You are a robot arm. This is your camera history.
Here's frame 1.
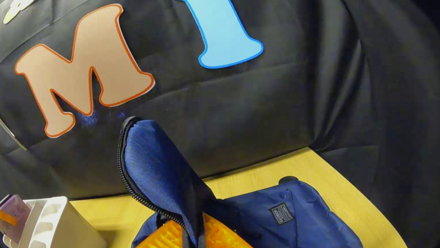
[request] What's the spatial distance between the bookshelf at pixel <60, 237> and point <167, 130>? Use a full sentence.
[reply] The actual distance between the bookshelf at pixel <60, 237> and point <167, 130> is close to 0.394 meters.
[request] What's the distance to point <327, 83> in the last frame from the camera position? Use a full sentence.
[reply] In camera coordinates, point <327, 83> in the last frame has a depth of 0.463 meters.
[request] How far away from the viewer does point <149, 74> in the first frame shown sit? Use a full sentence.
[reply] The camera's distance to point <149, 74> in the first frame shown comes out to 0.388 meters.
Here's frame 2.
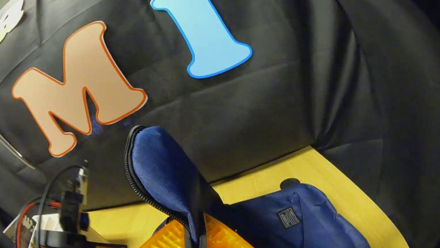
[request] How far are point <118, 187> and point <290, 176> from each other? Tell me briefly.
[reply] Straight-line distance, point <118, 187> to point <290, 176>: 0.540 meters.
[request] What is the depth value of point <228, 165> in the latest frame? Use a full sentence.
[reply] Point <228, 165> in the latest frame lies at roughly 0.524 meters from the camera.
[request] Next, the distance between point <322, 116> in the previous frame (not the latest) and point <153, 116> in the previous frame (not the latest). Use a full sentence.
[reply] Point <153, 116> in the previous frame (not the latest) lies at a distance from point <322, 116> in the previous frame (not the latest) of about 0.486 meters.
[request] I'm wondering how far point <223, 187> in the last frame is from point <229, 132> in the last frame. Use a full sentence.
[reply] A straight line from point <229, 132> in the last frame to point <223, 187> in the last frame would be 0.198 meters long.
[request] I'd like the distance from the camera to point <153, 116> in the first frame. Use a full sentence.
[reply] The picture puts point <153, 116> in the first frame at a depth of 0.432 meters.
